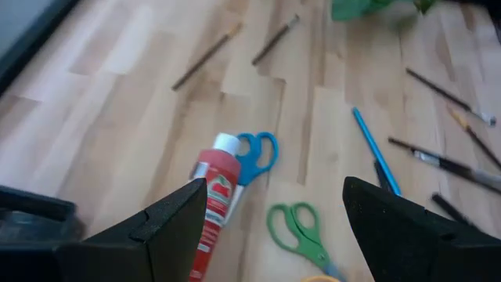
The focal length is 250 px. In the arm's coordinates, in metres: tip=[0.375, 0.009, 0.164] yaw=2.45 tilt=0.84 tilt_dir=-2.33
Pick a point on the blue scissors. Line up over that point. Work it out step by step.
Blue scissors: pixel (253, 171)
Going straight down, the gripper lands at: (252, 240)
Gap right in the image ≈ 0.002 m
Gap up in the image ≈ 0.077 m
Image right, in the arm's axes = (cos(yaw), sin(yaw)) = (cos(2.45), sin(2.45)) = (-0.770, 0.638)
Image up, in the arm's axes = (-sin(yaw), cos(yaw)) = (-0.638, -0.770)
Move = gap right × image right + gap up × image up = 0.002 × (-0.770, 0.638) + 0.077 × (-0.638, -0.770) = (-0.051, -0.058) m
New position = tip + move = (0.375, 0.009) + (-0.051, -0.058) = (0.324, -0.049) m
Length of the move = √((-0.051)² + (-0.058)²) = 0.077 m
Lined up already (within 0.02 m)? 0.077 ≥ 0.02, so no
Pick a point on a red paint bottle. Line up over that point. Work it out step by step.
Red paint bottle: pixel (218, 164)
Going straight down, the gripper lands at: (252, 240)
Gap right in the image ≈ -0.037 m
Gap up in the image ≈ 0.065 m
Image right, in the arm's axes = (cos(yaw), sin(yaw)) = (cos(2.45), sin(2.45)) = (-0.770, 0.638)
Image up, in the arm's axes = (-sin(yaw), cos(yaw)) = (-0.638, -0.770)
Move = gap right × image right + gap up × image up = -0.037 × (-0.770, 0.638) + 0.065 × (-0.638, -0.770) = (-0.013, -0.074) m
New position = tip + move = (0.375, 0.009) + (-0.013, -0.074) = (0.362, -0.065) m
Length of the move = √((-0.013)² + (-0.074)²) = 0.075 m
Lined up already (within 0.02 m)? 0.075 ≥ 0.02, so no
